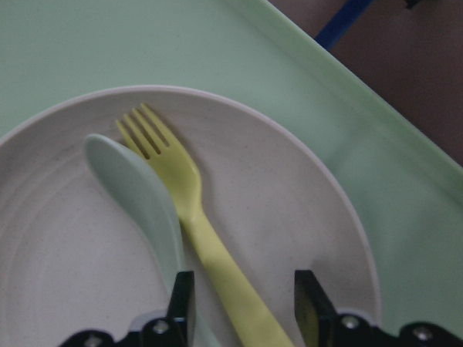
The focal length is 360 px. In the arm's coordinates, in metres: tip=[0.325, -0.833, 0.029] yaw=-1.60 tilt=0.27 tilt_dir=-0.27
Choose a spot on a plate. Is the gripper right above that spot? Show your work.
Plate: pixel (62, 265)
Going straight down, the gripper lands at: (241, 287)
Offset right in the image ≈ -0.088 m
Offset up in the image ≈ 0.010 m
Image right, in the arm's axes = (cos(yaw), sin(yaw)) = (cos(-1.60), sin(-1.60)) = (-0.029, -1.000)
Image up, in the arm's axes = (-sin(yaw), cos(yaw)) = (1.000, -0.029)
Move = offset right × image right + offset up × image up = -0.088 × (-0.029, -1.000) + 0.010 × (1.000, -0.029) = (0.013, 0.088) m
Target = tip + move = (0.325, -0.833) + (0.013, 0.088) = (0.338, -0.745) m
Length of the move = √(0.013² + 0.088²) = 0.089 m
Lined up (within 0.02 m)? 0.089 ≥ 0.02, so no
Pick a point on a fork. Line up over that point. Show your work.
Fork: pixel (258, 328)
Going straight down, the gripper lands at: (241, 287)
Offset right in the image ≈ 0.008 m
Offset up in the image ≈ -0.019 m
Image right, in the arm's axes = (cos(yaw), sin(yaw)) = (cos(-1.60), sin(-1.60)) = (-0.029, -1.000)
Image up, in the arm's axes = (-sin(yaw), cos(yaw)) = (1.000, -0.029)
Move = offset right × image right + offset up × image up = 0.008 × (-0.029, -1.000) + (-0.019) × (1.000, -0.029) = (-0.019, -0.007) m
Target = tip + move = (0.325, -0.833) + (-0.019, -0.007) = (0.306, -0.840) m
Length of the move = √((-0.019)² + (-0.007)²) = 0.02025 m
Lined up before moving (within 0.02 m)? 0.02025 ≥ 0.02, so no
